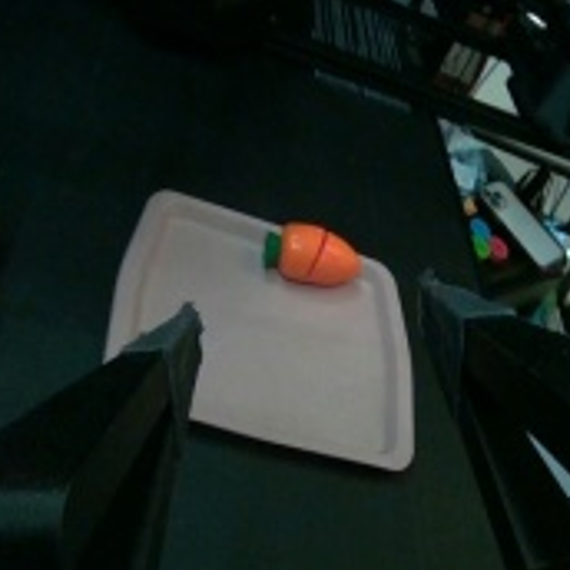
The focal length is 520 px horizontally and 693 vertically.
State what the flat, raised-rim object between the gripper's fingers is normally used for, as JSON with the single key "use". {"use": "holding or carrying items"}
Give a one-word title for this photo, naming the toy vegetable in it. Carrot
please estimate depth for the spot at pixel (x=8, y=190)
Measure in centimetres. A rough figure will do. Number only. 41
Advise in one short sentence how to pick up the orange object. Grip it gently around its rounded body, since it has a seam across the middle and may come apart.
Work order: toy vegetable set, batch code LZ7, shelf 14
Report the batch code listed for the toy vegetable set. Batch code LZ7
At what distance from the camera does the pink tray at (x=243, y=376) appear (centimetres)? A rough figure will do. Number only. 39
